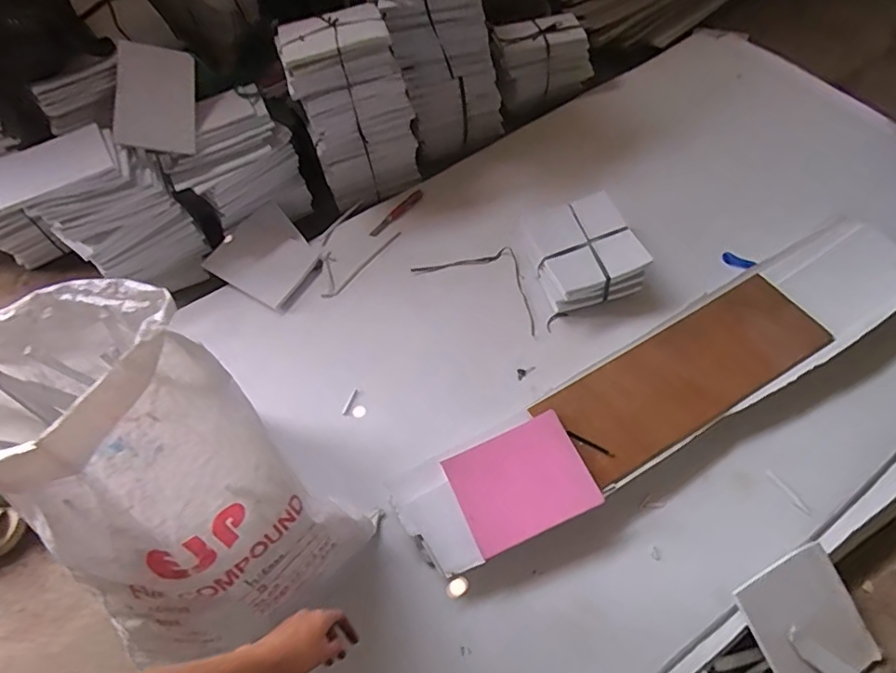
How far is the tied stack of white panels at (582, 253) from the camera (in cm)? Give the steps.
Opposite edges: (536, 276), (639, 240)
Physical span across the view: about 28.5 cm
Apparent span = sqrt((639 - 536)^2 + (276 - 240)^2) = 109 px
Focal length: about 560 px
Depth = focal length * physical span / apparent span = 560 * 28.5 / 109 = 146.4 cm
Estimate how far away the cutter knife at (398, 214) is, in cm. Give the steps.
Opposite edges: (370, 236), (422, 191)
Physical span across the view: about 20.2 cm
Apparent span = sqrt((422 - 370)^2 + (236 - 191)^2) = 69 px
Depth = focal length * physical span / apparent span = 560 * 20.2 / 69 = 163.9 cm
